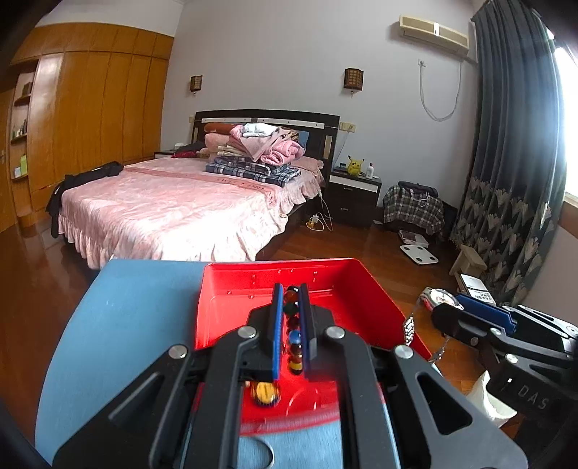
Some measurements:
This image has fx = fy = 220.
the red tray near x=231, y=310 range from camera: 1ft.
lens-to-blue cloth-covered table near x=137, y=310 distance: 1ft.
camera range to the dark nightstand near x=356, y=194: 6ft.
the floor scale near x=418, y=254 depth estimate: 5ft.
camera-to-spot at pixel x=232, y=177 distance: 4ft.
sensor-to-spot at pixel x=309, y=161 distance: 7ft.
